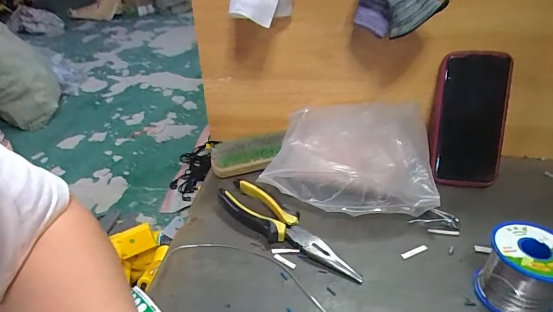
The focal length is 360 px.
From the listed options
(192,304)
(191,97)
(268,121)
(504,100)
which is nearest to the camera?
(192,304)

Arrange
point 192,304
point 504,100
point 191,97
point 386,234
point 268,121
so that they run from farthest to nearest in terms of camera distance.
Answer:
point 191,97 → point 268,121 → point 504,100 → point 386,234 → point 192,304

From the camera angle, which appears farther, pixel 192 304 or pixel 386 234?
pixel 386 234

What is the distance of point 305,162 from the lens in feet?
1.447

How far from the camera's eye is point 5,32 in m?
2.112

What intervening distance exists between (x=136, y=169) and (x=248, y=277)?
1753 mm

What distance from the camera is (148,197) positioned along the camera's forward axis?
173.8 cm

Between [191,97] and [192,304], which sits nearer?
[192,304]

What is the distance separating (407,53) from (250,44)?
8.41 inches

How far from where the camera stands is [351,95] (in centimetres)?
53.2

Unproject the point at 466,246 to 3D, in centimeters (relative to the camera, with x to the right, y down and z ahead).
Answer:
(21.0, 10.0, 41.4)

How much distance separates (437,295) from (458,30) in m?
0.329

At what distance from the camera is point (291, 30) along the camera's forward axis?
495mm

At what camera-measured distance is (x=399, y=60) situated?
0.503 m

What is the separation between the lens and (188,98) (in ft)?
9.365

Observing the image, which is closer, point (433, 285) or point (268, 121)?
point (433, 285)

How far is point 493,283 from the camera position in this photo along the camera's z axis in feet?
1.178

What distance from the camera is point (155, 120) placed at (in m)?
2.555

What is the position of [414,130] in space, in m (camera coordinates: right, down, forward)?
(0.191, -0.036, 0.513)

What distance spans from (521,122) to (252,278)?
0.443 meters

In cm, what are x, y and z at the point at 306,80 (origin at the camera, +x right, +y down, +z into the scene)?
(4.3, -10.9, 52.8)

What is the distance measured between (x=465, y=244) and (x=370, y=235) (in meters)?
0.104

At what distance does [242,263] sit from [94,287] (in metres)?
0.173
